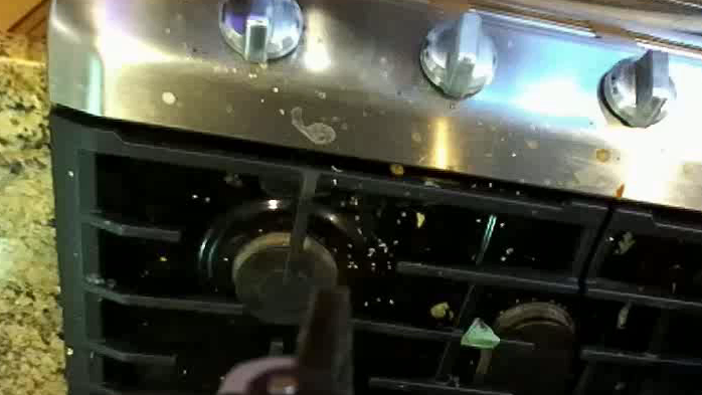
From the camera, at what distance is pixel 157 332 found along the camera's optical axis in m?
0.57

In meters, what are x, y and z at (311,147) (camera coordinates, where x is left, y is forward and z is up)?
(0.025, 0.489, 0.032)

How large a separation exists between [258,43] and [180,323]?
22.7 cm

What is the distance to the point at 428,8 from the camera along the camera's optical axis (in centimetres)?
49.9

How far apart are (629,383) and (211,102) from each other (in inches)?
15.69

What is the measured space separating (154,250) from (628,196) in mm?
336

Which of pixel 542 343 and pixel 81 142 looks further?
pixel 542 343

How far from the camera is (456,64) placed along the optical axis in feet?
1.53

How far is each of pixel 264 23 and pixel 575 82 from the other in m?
0.21

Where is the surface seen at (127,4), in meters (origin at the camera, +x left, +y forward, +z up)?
(0.133, 0.467, 0.115)

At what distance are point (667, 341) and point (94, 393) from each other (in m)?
0.46

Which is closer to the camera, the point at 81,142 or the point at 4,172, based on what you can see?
the point at 81,142

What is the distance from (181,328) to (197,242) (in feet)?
0.24

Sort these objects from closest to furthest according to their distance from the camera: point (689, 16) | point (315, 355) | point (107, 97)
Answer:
point (315, 355)
point (107, 97)
point (689, 16)

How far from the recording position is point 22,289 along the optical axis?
1.878 feet

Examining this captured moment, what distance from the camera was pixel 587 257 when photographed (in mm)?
530

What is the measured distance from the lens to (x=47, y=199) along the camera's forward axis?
0.53 m

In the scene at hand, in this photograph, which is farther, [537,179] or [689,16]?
[689,16]

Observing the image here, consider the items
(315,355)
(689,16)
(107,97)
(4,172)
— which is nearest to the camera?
(315,355)

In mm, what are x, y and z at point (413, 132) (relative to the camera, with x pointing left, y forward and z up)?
(-42, 485, 42)

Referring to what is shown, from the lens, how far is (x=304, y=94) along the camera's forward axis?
47.6cm

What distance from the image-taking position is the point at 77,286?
0.55m

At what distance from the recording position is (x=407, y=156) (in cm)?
49.2
